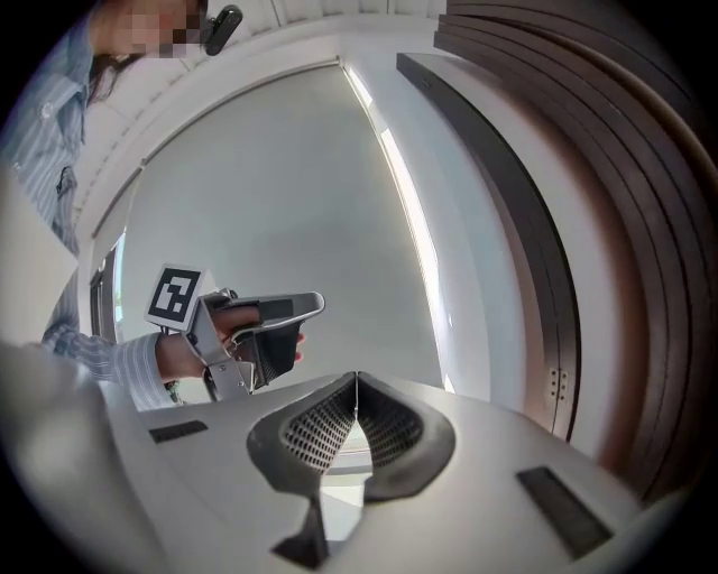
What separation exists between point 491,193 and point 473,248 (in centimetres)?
10.7

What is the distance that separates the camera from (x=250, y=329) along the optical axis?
0.494ft

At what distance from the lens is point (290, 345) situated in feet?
0.625

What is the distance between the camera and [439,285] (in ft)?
1.402

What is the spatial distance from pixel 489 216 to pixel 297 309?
0.346m

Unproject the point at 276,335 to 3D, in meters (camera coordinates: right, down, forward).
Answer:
(-0.096, 0.056, 0.184)

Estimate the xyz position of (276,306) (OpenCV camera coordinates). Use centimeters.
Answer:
(-8.5, 1.9, 16.6)

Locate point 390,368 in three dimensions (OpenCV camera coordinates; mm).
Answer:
(108, 266, 527)

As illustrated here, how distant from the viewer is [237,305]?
0.484 ft

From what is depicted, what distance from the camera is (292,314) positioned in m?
0.172

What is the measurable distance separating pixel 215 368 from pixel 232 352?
0.087 feet

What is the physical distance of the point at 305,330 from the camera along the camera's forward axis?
55.4cm

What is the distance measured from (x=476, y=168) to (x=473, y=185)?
34 mm

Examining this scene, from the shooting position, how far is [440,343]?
1.610 feet

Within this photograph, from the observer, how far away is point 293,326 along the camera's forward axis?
0.624 ft

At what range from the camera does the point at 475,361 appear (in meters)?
0.305

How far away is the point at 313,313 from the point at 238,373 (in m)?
0.098
